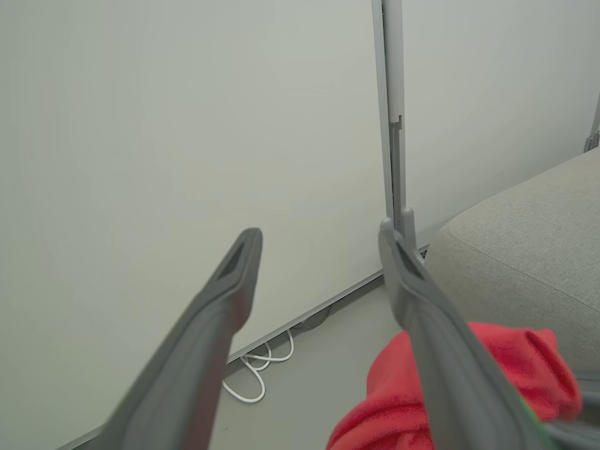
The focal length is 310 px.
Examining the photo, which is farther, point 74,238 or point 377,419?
point 74,238

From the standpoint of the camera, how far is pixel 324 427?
0.63 meters

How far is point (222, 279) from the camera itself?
0.276 ft

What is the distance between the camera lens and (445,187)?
0.91 metres

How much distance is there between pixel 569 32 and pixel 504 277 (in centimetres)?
104.6

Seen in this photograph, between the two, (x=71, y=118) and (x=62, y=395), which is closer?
(x=71, y=118)

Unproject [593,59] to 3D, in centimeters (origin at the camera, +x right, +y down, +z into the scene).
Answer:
(113.4, -64.5, 101.7)

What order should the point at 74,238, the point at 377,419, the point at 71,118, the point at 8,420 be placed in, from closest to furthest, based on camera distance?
the point at 377,419
the point at 71,118
the point at 74,238
the point at 8,420

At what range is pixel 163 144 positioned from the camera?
542 millimetres

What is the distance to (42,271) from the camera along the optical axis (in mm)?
536

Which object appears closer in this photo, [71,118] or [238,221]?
[71,118]

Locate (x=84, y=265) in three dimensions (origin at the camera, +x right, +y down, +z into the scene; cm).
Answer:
(-37.3, 7.1, 56.2)

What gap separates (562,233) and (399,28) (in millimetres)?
533

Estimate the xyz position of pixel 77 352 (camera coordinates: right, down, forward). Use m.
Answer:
(-0.421, 0.243, 0.613)

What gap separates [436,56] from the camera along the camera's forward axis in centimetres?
71.1

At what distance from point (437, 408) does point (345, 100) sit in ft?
2.22

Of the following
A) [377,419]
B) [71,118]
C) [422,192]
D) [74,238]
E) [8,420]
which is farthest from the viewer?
[422,192]

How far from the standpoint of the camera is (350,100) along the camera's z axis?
663 mm

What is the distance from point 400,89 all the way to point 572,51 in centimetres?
80.9

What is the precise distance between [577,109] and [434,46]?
0.90 meters

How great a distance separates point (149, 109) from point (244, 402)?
64.6 cm

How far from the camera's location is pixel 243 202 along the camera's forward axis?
645mm

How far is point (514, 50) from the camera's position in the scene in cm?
81.7
